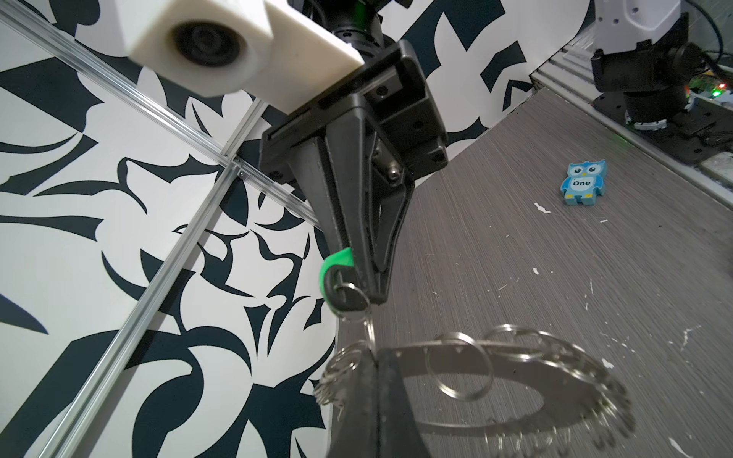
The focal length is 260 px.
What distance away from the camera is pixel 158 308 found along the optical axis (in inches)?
17.25

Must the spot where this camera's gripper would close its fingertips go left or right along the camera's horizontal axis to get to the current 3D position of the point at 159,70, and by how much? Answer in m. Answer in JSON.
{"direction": "left", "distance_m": 0.066}

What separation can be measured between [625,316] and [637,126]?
0.274 meters

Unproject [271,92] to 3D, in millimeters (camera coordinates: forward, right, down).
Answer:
(126, -51, -58)

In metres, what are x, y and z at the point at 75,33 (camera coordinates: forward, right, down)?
(0.544, -0.641, -0.368)

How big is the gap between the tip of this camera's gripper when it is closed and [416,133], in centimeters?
11.0

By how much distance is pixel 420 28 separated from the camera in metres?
0.571

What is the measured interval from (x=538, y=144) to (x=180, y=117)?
865 mm

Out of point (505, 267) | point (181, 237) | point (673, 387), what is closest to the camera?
point (673, 387)

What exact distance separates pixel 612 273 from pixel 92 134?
94.2 cm

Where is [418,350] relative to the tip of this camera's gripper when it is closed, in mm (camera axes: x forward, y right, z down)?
(1, 17, -5)

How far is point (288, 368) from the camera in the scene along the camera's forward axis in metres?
0.586

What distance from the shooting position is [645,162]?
37.8cm

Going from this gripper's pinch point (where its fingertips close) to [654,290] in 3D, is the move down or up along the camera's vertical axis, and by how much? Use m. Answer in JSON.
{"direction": "down", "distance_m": 0.030}

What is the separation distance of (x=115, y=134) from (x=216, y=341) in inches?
18.62

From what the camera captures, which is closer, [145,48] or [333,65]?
[145,48]

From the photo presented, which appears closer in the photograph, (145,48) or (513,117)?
(145,48)

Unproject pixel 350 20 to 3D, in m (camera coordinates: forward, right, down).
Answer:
(0.171, -0.017, -0.124)

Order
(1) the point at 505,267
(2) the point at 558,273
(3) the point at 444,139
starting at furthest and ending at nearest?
(1) the point at 505,267, (2) the point at 558,273, (3) the point at 444,139

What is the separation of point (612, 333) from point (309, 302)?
63.3 cm

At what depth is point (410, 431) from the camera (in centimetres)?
6.0

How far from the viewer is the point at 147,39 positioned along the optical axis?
7.1 centimetres

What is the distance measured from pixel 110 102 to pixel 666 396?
1045mm

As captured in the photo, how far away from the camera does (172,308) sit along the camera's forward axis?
0.483 m

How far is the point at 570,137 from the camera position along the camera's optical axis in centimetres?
48.3

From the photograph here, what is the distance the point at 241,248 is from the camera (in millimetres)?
654
